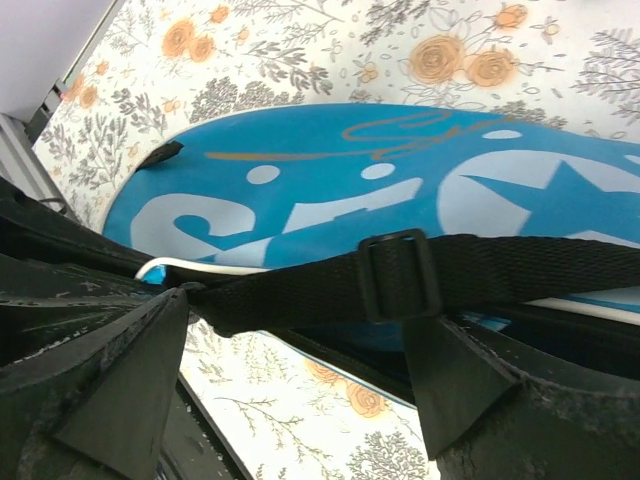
From the lens, the spot at (404, 157) is about 25.0 centimeters away.
In camera coordinates, the spot at (381, 163) has a depth of 25.1 centimeters.
The z-distance from the camera to the spot at (466, 244) is 11.5 centimeters.
Of the spot at (197, 265) and the spot at (430, 317), the shallower in depth is the spot at (430, 317).
The camera sees the spot at (598, 214) at a depth of 16.0 centimeters.
